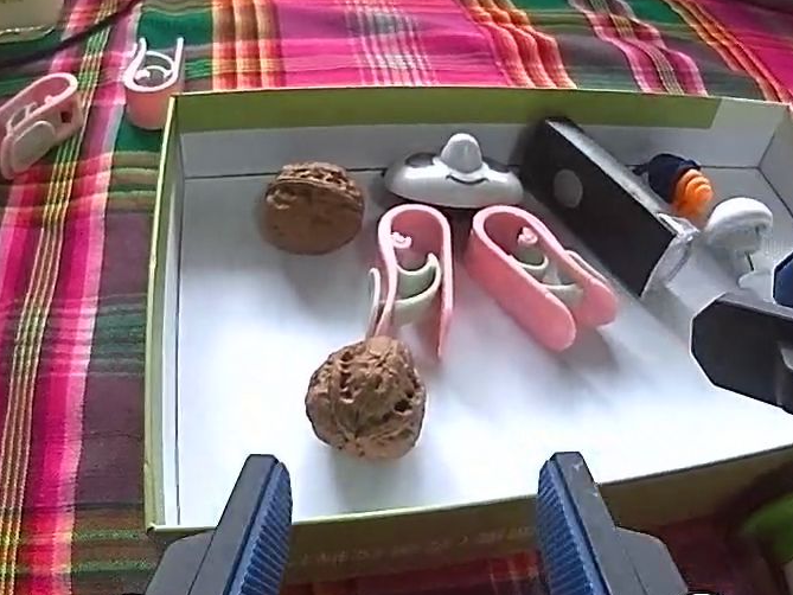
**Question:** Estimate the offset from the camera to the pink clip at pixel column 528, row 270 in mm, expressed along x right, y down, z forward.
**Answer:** 35, -5, 217

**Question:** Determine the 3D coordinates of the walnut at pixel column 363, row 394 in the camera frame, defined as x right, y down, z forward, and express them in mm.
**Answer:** -11, 24, 165

